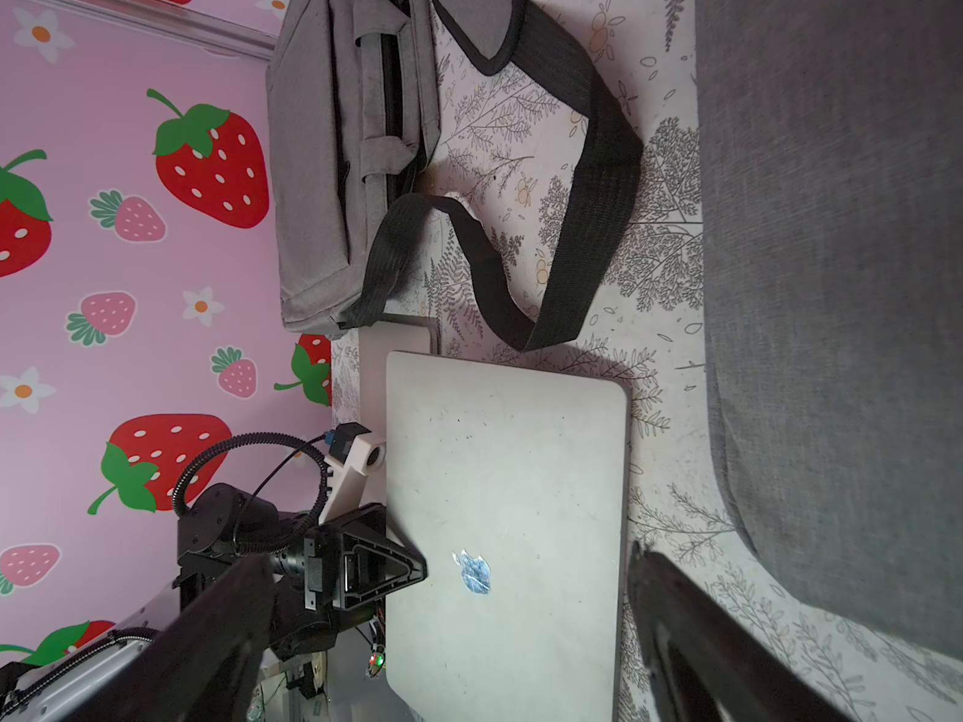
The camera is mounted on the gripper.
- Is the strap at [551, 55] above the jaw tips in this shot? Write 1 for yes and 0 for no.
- 1
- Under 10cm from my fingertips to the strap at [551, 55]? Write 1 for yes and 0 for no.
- 0
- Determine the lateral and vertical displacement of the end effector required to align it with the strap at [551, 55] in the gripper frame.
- 6.4cm right; 12.7cm up
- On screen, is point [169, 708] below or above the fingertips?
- below
